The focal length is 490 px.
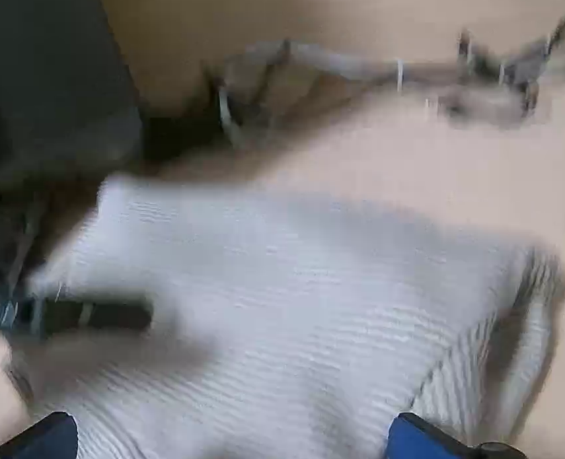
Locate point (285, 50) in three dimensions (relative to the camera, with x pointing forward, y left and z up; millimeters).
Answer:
(504, -6, 192)

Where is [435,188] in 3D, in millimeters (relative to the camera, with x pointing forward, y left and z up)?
(346, -111, 32)

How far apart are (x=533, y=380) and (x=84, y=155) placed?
1.146 ft

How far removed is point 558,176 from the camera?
0.314 meters

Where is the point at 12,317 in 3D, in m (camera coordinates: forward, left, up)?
(0.184, 0.114, -0.035)

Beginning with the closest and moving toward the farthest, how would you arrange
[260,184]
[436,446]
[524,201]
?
[436,446]
[524,201]
[260,184]

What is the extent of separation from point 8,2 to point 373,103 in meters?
0.344

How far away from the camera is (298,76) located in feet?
1.643

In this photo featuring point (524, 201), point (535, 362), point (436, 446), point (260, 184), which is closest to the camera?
point (436, 446)

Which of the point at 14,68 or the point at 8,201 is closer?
the point at 14,68

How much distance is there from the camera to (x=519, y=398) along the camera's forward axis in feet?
0.619

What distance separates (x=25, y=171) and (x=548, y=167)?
17.12 inches

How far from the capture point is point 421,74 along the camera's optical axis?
1.550 ft

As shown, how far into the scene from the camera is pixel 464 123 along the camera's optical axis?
41.2cm

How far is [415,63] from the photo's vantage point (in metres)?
0.473

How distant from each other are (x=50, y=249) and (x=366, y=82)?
36.4cm

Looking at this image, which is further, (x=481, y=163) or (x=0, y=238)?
(x=0, y=238)

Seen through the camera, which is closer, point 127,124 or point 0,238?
point 127,124

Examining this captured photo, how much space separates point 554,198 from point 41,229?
0.513m

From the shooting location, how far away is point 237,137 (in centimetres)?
48.8

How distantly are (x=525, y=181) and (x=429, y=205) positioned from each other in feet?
0.247

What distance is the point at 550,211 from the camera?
0.288 metres

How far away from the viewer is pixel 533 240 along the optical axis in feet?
0.893
